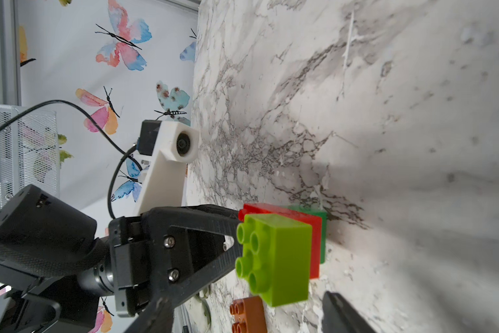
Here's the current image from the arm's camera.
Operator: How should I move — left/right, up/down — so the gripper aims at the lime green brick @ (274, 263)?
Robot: Right: 13 millimetres, then up: 20 millimetres
